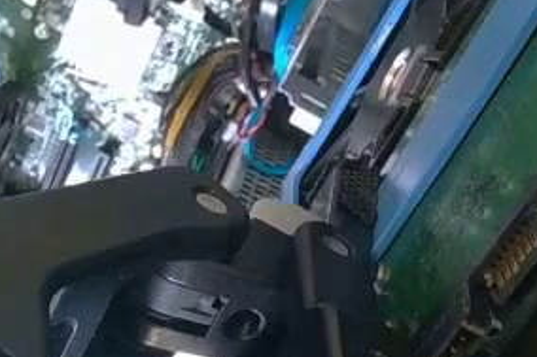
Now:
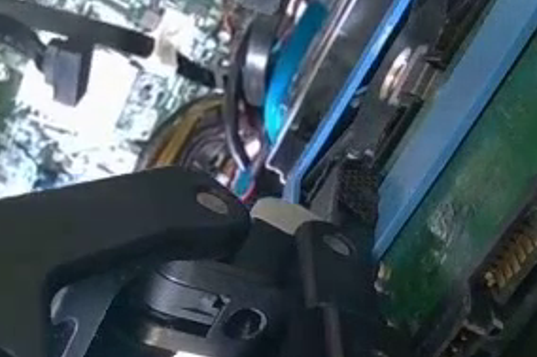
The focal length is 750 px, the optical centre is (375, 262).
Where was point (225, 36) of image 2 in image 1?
out of view
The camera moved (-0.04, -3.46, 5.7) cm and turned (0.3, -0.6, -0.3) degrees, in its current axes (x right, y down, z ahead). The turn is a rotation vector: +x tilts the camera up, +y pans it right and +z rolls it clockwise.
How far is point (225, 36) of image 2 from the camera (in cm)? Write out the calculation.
Match in image 1: out of view, so can't triangulate
Depth: about 33.8 cm
